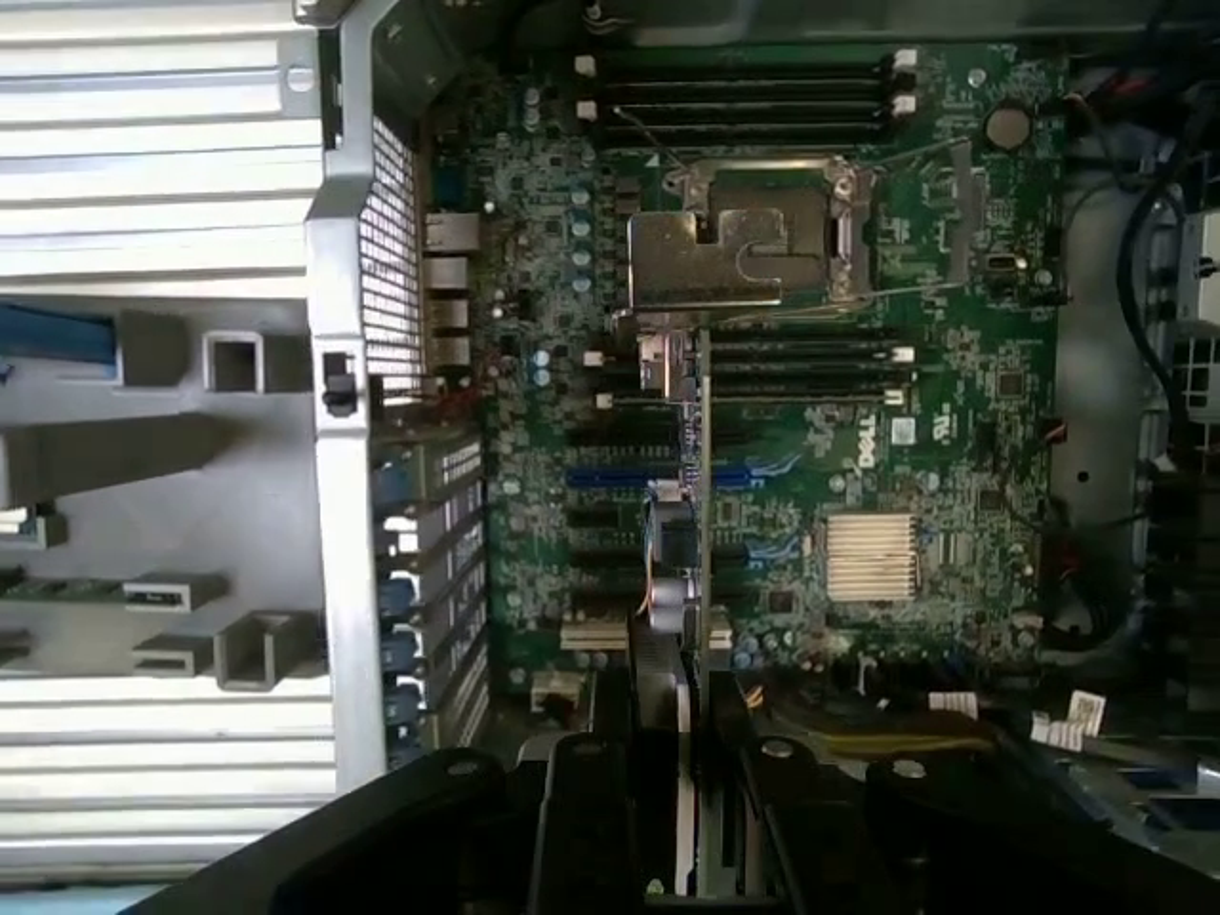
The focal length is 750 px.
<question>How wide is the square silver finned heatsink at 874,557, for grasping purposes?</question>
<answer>46mm</answer>
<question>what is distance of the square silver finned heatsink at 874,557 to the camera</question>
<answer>374mm</answer>
